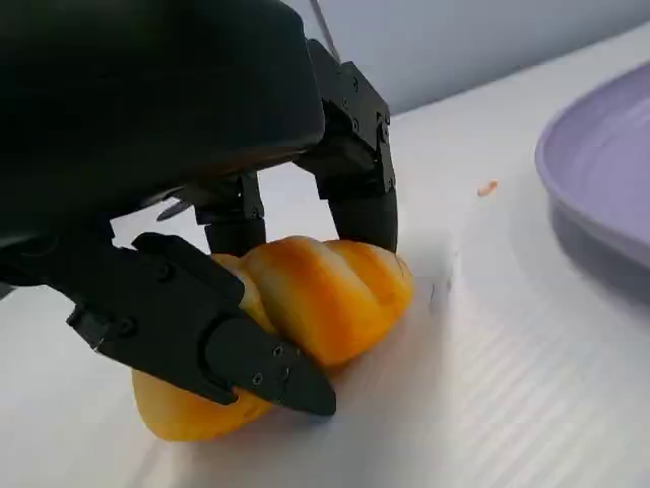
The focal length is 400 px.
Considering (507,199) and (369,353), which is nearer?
(369,353)

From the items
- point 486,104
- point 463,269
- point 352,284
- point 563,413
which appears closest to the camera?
point 563,413

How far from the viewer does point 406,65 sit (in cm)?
43.7

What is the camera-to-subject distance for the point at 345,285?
12.8cm

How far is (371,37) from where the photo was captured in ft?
1.407

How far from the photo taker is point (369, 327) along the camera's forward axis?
0.132 metres

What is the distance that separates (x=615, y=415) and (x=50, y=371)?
0.315 metres

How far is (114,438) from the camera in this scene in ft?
0.582

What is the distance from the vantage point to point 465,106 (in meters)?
0.382

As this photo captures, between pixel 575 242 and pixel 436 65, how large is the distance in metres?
0.334

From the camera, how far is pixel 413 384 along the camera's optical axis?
0.439 feet

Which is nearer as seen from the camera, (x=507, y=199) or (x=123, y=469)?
(x=123, y=469)

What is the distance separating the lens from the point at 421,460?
111 mm

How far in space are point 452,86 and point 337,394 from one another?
0.396 metres

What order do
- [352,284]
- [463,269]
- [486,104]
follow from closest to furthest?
[352,284]
[463,269]
[486,104]

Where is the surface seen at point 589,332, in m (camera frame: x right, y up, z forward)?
(0.080, -0.027, 0.122)

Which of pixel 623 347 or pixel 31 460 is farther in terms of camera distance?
pixel 31 460

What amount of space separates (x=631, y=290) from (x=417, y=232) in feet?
0.345

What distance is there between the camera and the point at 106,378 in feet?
0.746

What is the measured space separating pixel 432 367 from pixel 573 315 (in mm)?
49

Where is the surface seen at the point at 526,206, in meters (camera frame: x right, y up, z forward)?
(0.095, 0.019, 0.193)

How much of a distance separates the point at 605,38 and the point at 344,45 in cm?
25.3

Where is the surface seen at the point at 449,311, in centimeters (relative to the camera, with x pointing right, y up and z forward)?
(4.6, -2.6, 15.6)
